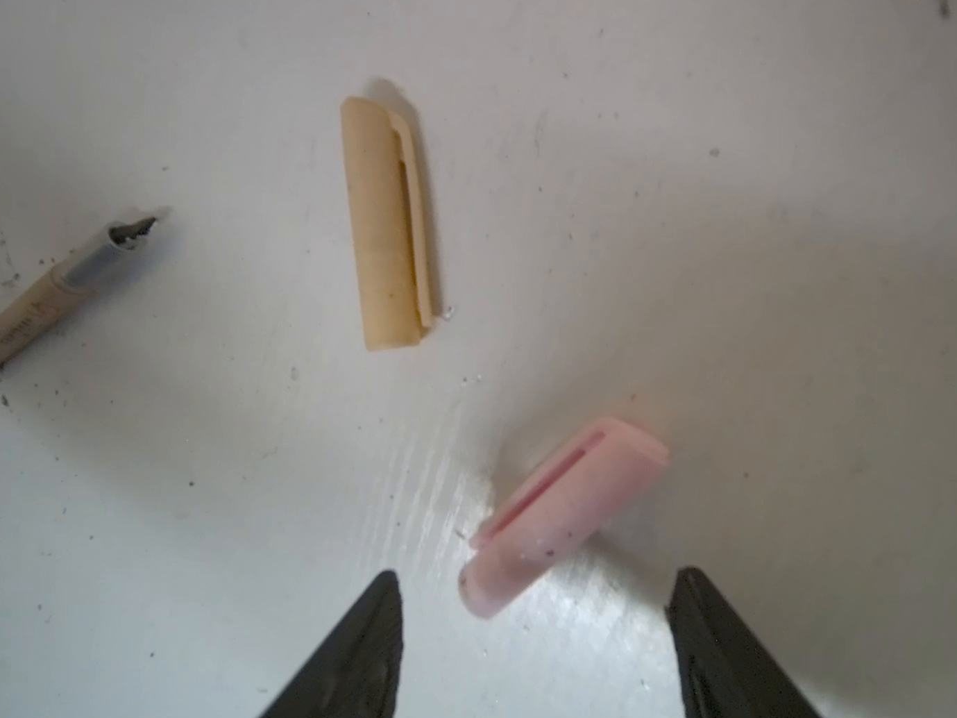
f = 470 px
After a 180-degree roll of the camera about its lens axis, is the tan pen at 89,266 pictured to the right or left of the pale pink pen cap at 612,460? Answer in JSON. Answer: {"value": "right"}
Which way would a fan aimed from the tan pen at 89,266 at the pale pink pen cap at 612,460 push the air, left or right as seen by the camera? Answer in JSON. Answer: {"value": "right"}
